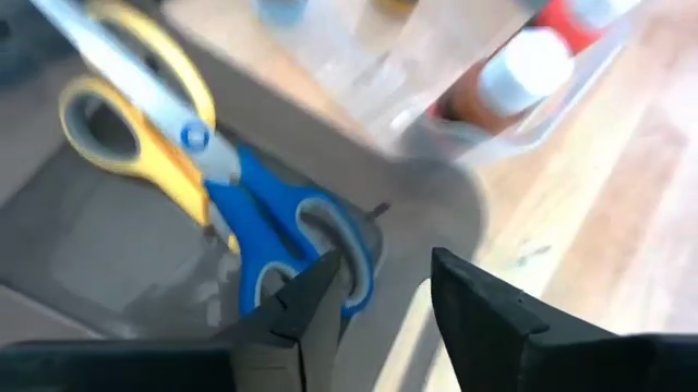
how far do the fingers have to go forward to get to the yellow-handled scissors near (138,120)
Around 5.6 cm to go.
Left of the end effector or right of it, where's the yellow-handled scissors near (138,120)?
It's left for the yellow-handled scissors near (138,120).
